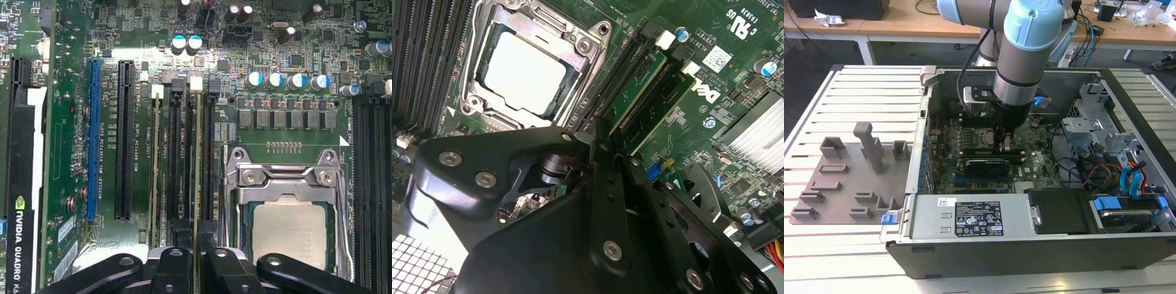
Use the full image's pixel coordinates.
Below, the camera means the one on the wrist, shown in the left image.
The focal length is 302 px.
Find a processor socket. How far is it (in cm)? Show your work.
Pixel: (287, 226)
Endpoints: (220, 211), (347, 214)
Size in pixels = sqrt((347 - 220)^2 + (214 - 211)^2) = 127 px
Actual size ≈ 7.6 cm
Distance = focal length * actual size / size in pixels = 302 * 7.6 / 127 = 18.1 cm
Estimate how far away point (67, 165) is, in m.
0.126
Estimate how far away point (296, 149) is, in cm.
18.2
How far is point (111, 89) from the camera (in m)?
0.178
